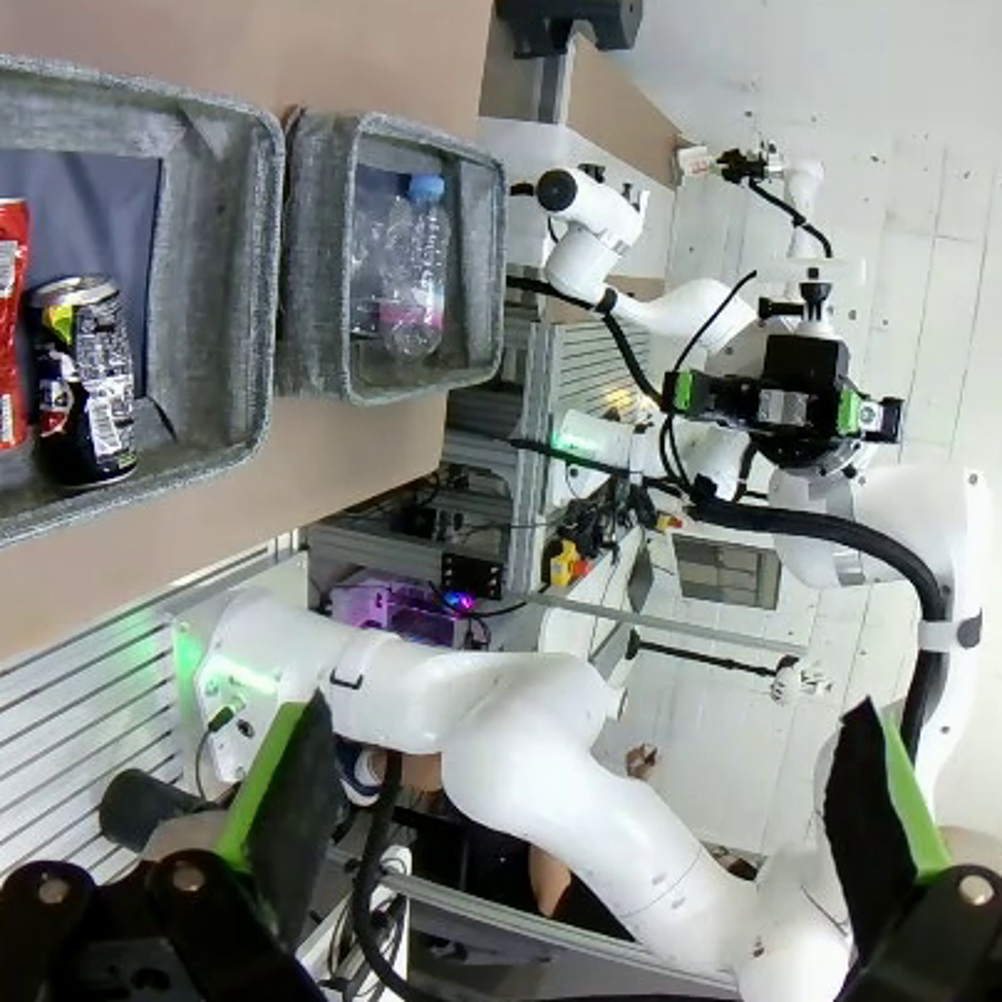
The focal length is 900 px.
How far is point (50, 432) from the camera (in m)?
0.441
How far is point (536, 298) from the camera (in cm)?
183.8
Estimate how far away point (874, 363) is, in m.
3.381
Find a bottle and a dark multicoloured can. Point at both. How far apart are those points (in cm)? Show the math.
Bottle: pixel (412, 301), depth ≈ 86.0 cm
Dark multicoloured can: pixel (75, 313), depth ≈ 42.4 cm
Difference in the image plane ≈ 15.3 cm
Depth difference = 86.0 − 42.4 = 43.6 cm
Total distance = √(difference in the image plane² + depth difference²) = √(15.3² + 43.6²) = 46.2 cm
